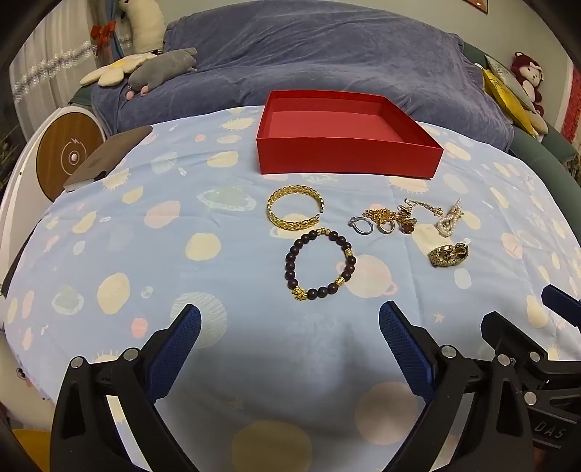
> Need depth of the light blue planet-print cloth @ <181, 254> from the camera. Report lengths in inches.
7.6 in
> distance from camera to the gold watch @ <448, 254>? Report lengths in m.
0.181 m
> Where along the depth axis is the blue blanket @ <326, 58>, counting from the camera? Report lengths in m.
0.867 m
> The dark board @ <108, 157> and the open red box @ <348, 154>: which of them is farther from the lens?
the dark board
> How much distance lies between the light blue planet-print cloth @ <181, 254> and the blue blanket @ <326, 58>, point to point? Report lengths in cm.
122.0 cm
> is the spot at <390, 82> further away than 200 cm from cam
no
